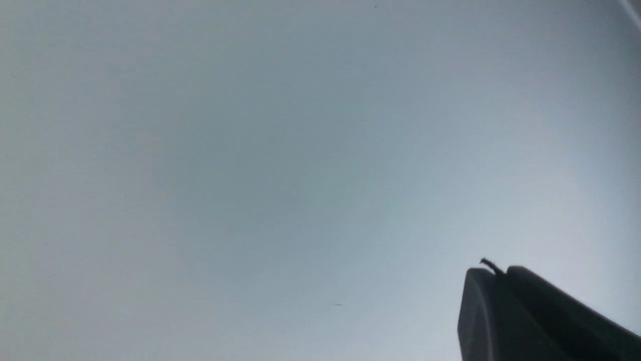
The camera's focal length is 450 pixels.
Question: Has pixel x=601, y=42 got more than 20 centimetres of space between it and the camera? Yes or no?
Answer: yes

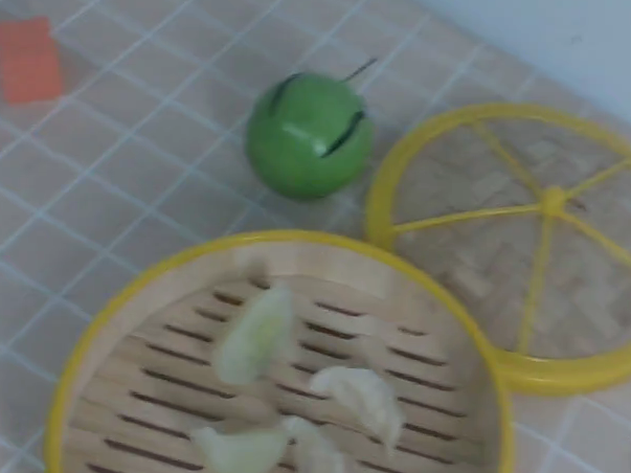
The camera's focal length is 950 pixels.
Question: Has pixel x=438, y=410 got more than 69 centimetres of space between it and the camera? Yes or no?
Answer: no

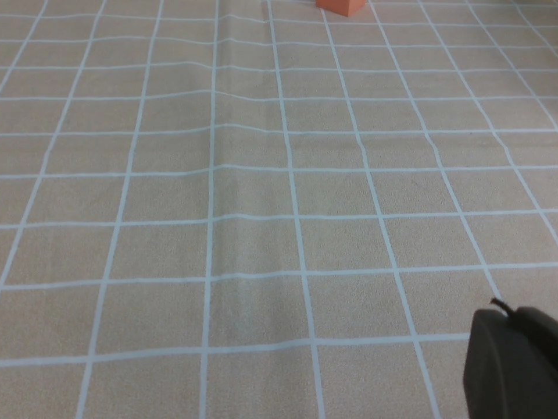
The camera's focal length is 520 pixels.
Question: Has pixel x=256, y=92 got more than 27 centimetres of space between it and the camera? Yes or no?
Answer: yes

